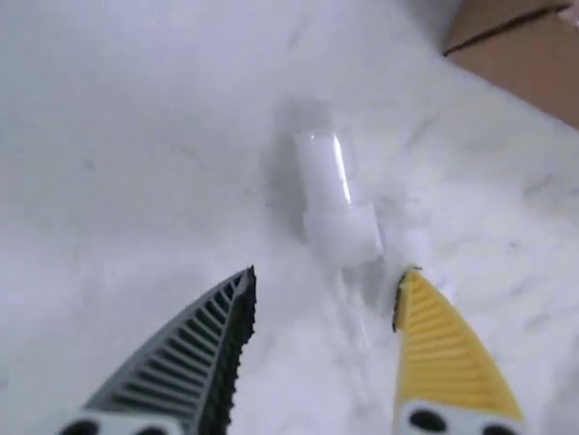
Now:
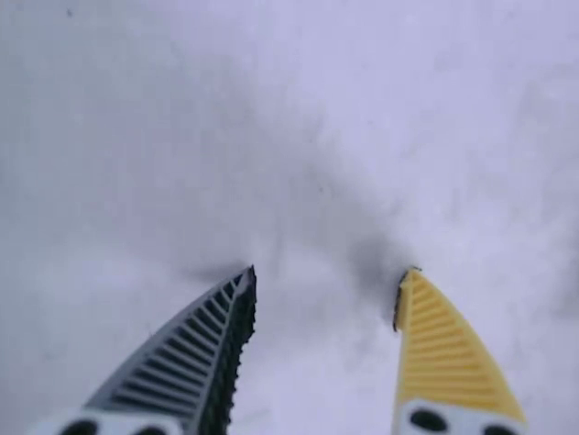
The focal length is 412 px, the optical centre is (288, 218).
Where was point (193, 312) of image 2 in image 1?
on the gripper
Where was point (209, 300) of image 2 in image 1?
on the gripper
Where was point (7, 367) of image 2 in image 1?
out of view
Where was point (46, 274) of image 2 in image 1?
out of view
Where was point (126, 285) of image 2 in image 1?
out of view
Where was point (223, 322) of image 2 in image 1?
on the gripper
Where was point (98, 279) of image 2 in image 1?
out of view
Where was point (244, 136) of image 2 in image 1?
out of view
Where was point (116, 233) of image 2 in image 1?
out of view
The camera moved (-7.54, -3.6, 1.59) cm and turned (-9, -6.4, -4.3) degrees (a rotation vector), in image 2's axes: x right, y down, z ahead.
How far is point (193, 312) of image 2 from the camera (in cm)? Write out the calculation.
Same point in image 1: it moves with the camera, so can't triangulate
Depth ≈ 10.3 cm
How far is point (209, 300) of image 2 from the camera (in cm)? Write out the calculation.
Same point in image 1: it moves with the camera, so can't triangulate
Depth ≈ 10.8 cm
